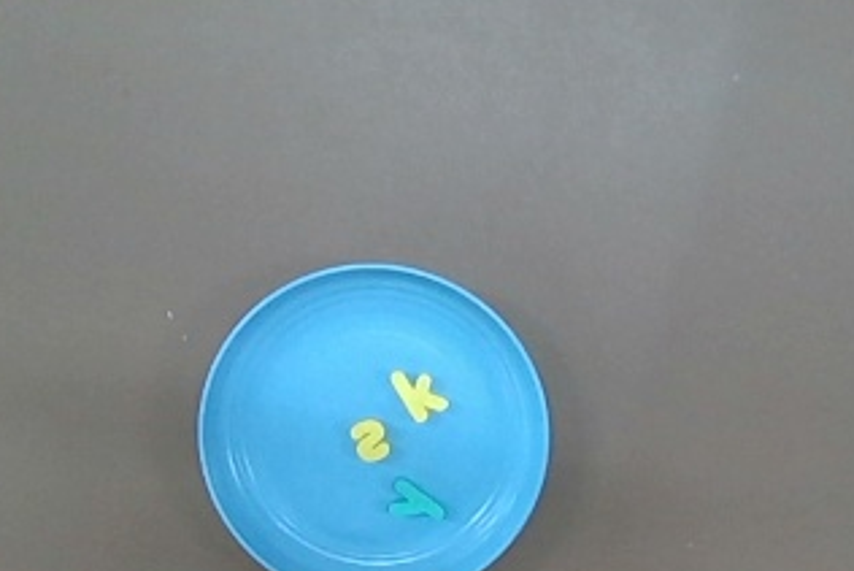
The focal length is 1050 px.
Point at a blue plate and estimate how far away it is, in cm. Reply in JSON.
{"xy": [374, 428], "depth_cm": 60.7}
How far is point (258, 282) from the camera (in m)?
0.601
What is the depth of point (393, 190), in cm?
59.2
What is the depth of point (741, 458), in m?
0.622
